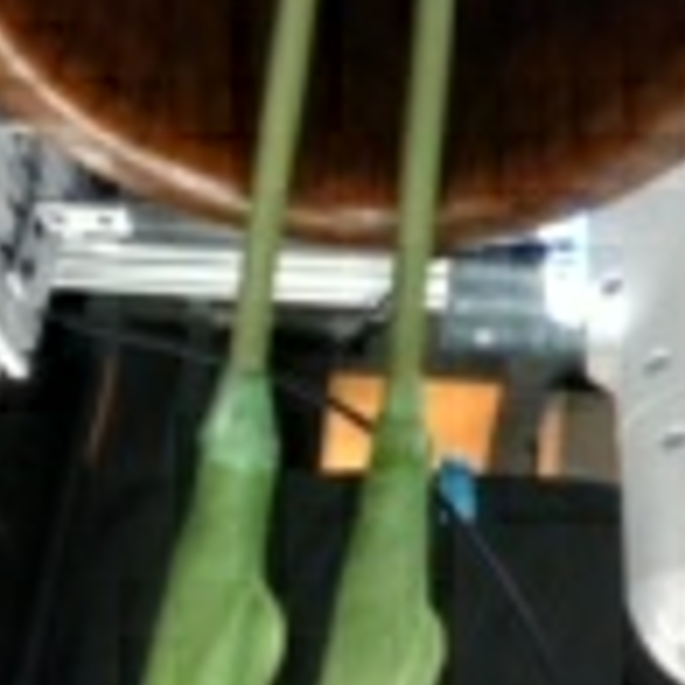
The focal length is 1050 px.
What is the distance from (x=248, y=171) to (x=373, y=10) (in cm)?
3.3

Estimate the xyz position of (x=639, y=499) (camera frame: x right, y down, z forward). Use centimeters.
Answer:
(11.2, 6.0, 39.5)

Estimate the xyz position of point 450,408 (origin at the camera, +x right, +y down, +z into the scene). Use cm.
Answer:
(24.2, 14.9, 235.0)

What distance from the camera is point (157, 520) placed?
1165 mm

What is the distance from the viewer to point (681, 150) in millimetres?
112

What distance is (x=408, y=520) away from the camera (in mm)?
127

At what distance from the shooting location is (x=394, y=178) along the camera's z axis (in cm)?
13.1

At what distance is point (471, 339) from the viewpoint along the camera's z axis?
0.648 m

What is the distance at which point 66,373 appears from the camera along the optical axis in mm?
1242

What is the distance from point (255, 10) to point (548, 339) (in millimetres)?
516

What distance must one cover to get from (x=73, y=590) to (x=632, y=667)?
0.588 meters

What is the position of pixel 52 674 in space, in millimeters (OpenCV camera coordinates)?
(-293, 338, 1101)

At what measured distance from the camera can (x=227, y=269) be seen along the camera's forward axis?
2.174ft

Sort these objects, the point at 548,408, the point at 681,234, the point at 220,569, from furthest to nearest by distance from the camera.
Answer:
1. the point at 548,408
2. the point at 681,234
3. the point at 220,569

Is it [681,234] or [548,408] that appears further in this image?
[548,408]

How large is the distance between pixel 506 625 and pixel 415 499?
3.408 ft

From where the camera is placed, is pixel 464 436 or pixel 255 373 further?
pixel 464 436

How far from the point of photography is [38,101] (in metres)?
0.118

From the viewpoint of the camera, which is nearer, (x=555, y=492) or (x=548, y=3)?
(x=548, y=3)

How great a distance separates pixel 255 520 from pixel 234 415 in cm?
1.3

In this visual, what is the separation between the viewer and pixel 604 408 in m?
2.205

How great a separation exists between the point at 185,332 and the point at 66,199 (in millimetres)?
1634

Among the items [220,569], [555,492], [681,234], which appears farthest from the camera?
[555,492]
